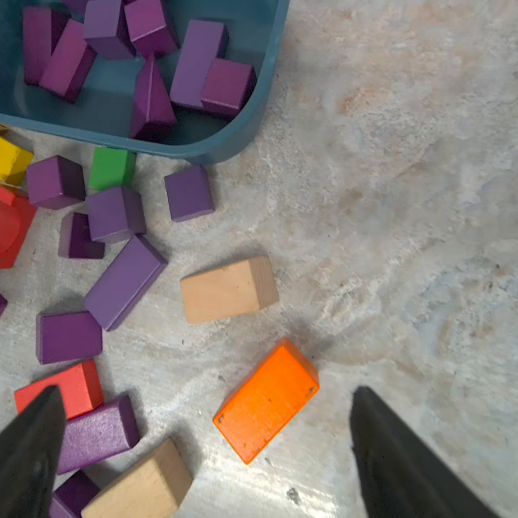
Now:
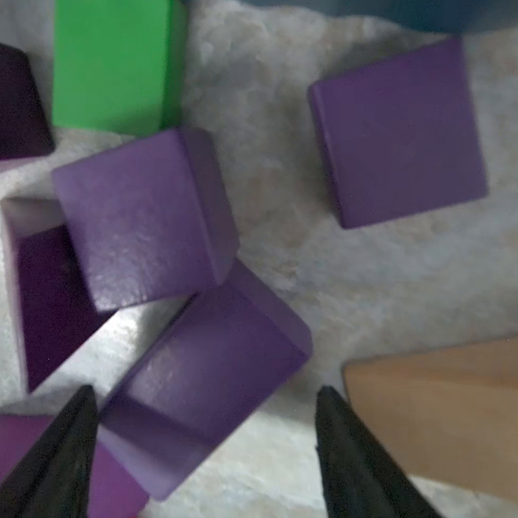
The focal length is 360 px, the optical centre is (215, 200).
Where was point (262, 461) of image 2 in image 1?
[149, 326]
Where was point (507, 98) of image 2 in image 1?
[228, 184]
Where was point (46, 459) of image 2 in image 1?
on the gripper
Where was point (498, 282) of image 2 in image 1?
[228, 244]
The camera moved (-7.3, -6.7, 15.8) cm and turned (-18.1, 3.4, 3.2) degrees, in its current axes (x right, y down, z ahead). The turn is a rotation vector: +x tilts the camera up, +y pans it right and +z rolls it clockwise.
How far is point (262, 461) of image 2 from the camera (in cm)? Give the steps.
Same point in image 1: (149, 326)
Lens distortion: small, but non-square pixels can throw off triangulation
Depth by eye ≈ 10.4 cm
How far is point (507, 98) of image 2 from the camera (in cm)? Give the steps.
Same point in image 1: (228, 184)
Lens distortion: small, but non-square pixels can throw off triangulation
Depth by eye ≈ 7.8 cm
